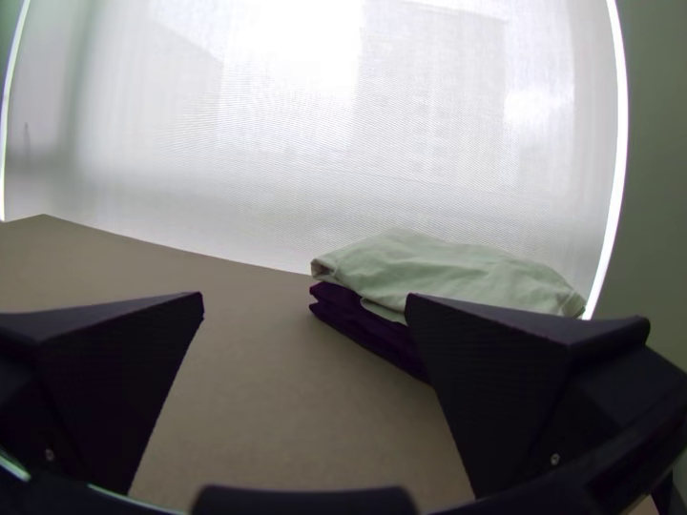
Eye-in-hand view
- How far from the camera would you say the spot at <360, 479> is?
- About 7.8 inches.
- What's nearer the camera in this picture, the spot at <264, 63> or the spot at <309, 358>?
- The spot at <309, 358>.
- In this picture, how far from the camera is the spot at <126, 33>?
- About 21.2 inches.
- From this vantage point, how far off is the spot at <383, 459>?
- About 8.7 inches.
